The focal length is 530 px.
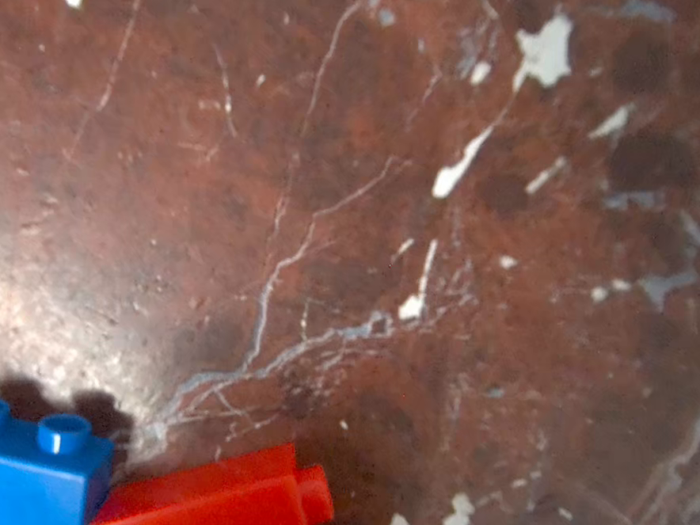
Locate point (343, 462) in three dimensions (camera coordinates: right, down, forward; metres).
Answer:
(-0.002, 0.037, 0.105)

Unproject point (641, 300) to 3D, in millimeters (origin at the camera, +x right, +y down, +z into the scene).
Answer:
(52, 7, 109)

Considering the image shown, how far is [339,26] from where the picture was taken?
0.099m

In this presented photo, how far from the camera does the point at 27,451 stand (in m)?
0.084

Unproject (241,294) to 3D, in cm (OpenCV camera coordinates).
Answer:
(-2.1, 0.6, 10.0)

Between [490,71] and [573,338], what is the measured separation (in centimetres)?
4.8

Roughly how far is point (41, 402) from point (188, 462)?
0.032 metres

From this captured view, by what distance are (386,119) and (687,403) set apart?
0.076 m

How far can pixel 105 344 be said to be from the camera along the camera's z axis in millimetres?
97

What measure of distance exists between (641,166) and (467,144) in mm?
31

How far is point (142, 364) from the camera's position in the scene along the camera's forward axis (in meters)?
0.098

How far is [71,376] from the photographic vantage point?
0.317ft

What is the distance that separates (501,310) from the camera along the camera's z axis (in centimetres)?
10.6

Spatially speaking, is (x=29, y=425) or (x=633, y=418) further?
(x=633, y=418)

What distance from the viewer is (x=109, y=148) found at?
0.311 feet

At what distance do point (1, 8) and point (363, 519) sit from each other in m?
0.113

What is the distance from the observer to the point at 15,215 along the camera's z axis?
9.3cm

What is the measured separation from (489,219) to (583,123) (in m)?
0.022

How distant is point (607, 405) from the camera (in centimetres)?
11.0
